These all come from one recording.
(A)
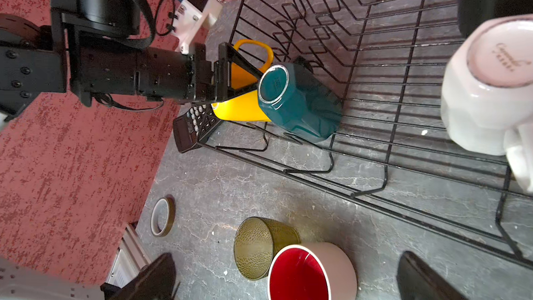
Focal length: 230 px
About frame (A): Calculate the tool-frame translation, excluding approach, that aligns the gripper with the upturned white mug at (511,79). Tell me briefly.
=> 14.9 centimetres right and 5.2 centimetres up should do it.
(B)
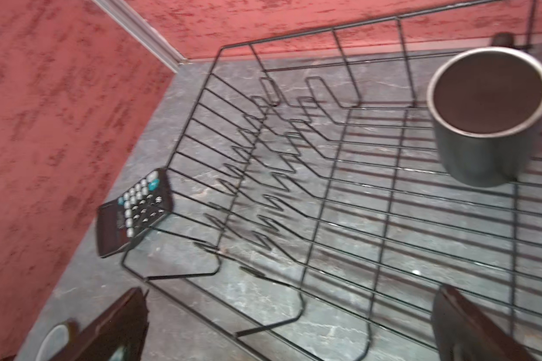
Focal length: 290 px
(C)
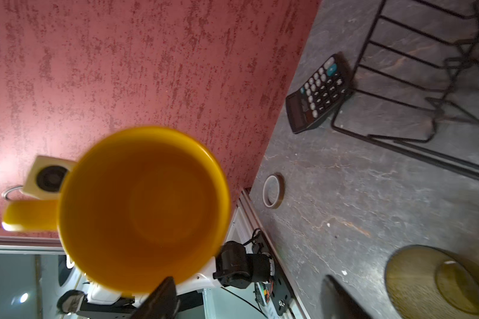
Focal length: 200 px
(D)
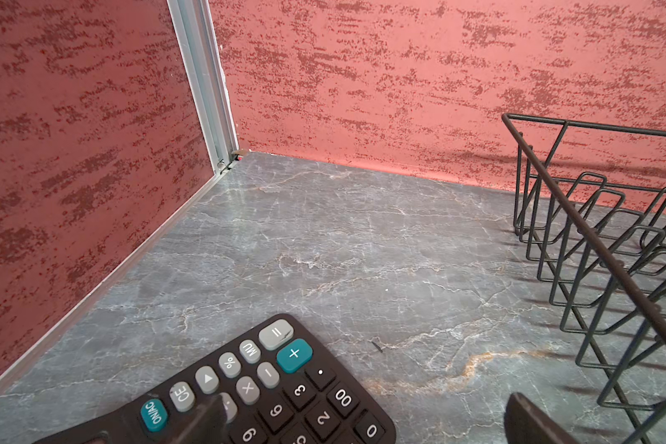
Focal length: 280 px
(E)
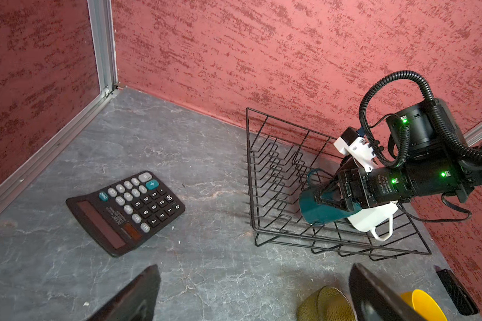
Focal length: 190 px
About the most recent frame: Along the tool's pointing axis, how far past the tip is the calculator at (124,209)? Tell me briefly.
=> 20.3 centimetres along the approach axis.
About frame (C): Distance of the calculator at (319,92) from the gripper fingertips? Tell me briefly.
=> roughly 44.0 centimetres
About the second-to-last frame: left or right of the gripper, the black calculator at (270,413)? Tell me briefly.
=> Left, that's it.
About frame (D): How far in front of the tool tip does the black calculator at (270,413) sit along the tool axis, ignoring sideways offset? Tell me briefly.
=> Roughly 4.5 centimetres.
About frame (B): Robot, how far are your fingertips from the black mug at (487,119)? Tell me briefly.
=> Around 20.9 centimetres to the black mug at (487,119).
